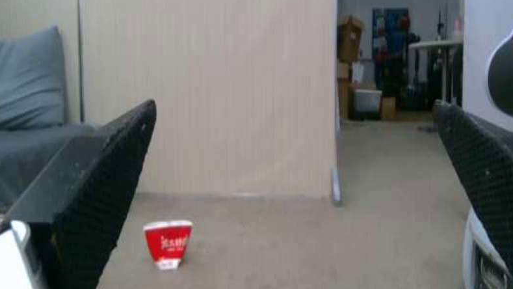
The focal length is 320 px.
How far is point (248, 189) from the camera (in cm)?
169.0
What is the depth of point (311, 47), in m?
1.61
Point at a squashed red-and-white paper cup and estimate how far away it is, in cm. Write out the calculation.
Pixel: (166, 236)
Edges: (147, 245), (186, 245)
Size in pixels = 186 − 147 = 39 px
Real size ≈ 12.1 cm
Depth = focal length × real size ÷ size in pixels = 320 × 12.1 ÷ 39 = 99.3 cm
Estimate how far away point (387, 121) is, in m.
4.50
